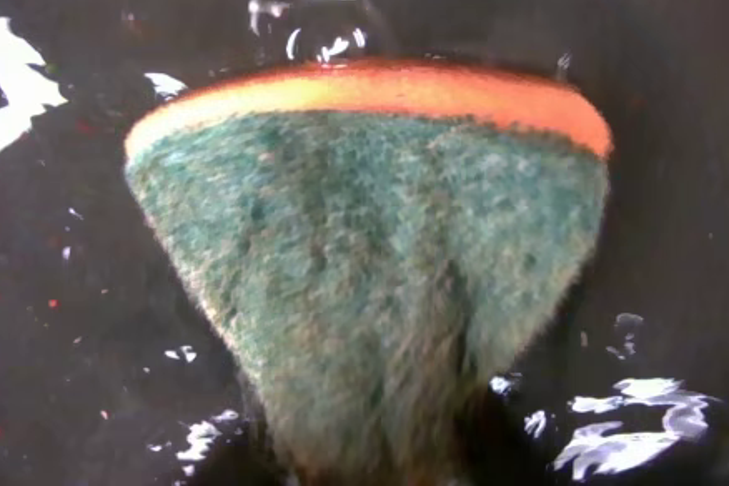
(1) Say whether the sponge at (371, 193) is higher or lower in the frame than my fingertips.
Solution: higher
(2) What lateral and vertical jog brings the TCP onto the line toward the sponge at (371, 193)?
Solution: 0.0 inches left; 1.5 inches up
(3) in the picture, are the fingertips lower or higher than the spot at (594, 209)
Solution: lower
